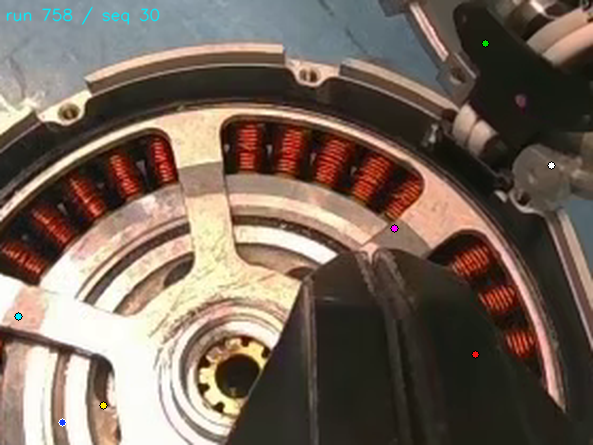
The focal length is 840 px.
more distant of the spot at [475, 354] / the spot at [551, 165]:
The spot at [551, 165]
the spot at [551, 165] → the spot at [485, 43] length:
1.8 centimeters
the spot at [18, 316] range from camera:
11.0 centimeters
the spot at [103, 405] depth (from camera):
10.9 centimeters
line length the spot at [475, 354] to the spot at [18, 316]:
6.4 centimeters
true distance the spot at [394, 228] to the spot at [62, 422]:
5.1 centimeters
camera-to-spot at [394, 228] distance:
11.8 centimeters
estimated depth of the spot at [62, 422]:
10.8 centimeters
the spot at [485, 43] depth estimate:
10.7 centimeters
